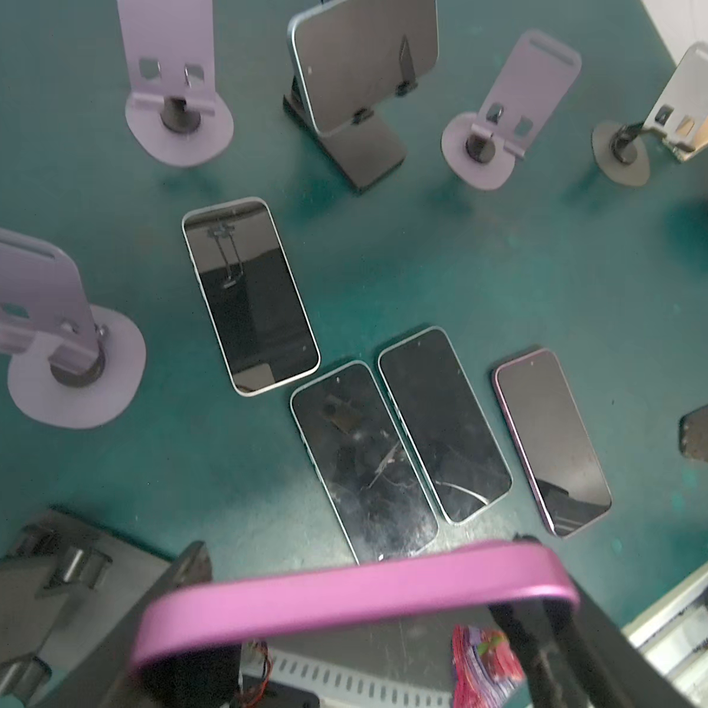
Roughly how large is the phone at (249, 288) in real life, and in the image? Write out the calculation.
Real size ≈ 14.8 cm
Opposite edges: (221, 204), (281, 384)
Size in pixels = √((281 − 221)² + (384 − 204)²) = 190 px
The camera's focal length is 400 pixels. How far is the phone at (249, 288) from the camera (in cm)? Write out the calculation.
Depth = focal length × real size ÷ size in pixels = 400 × 14.8 ÷ 190 = 31.2 cm
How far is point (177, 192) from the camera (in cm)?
33.2
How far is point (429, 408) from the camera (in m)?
0.336
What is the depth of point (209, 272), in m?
0.317
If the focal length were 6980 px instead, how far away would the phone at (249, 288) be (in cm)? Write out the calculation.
Depth = focal length × real size ÷ size in pixels = 6980 × 14.8 ÷ 190 = 543.7 cm
